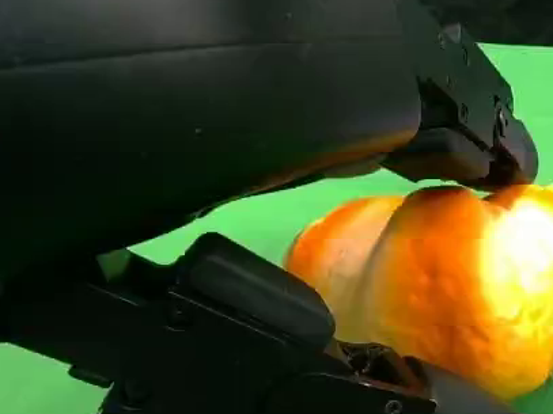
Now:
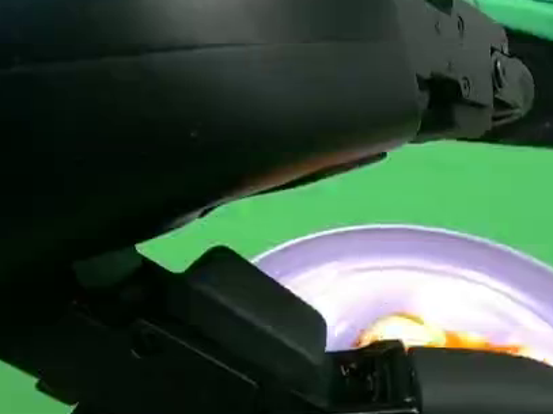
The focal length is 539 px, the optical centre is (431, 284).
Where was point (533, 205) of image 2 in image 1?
out of view
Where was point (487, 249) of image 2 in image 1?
out of view
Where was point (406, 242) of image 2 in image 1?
out of view
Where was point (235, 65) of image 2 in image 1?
on the gripper
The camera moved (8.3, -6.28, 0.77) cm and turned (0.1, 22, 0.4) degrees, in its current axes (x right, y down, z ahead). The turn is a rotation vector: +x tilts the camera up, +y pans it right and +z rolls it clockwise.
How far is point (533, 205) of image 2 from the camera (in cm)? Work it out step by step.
Match in image 1: out of view, so can't triangulate
Depth by eye ≈ 41.8 cm
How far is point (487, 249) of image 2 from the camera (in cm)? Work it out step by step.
Match in image 1: out of view, so can't triangulate
Depth by eye ≈ 29.4 cm
